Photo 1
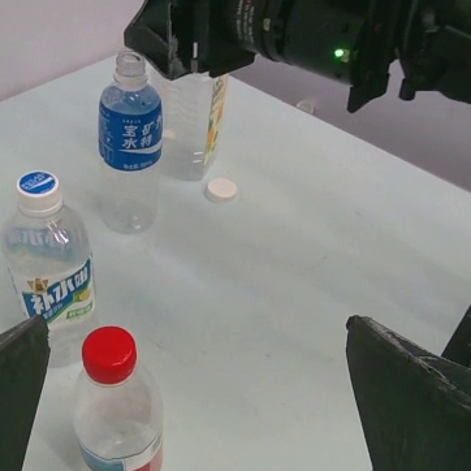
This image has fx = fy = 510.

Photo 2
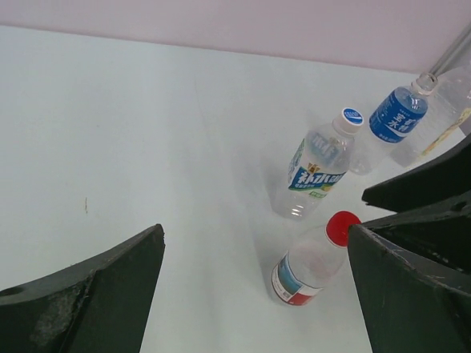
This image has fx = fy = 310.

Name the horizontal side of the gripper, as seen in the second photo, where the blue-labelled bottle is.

Right

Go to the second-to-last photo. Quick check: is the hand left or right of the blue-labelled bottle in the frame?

Right

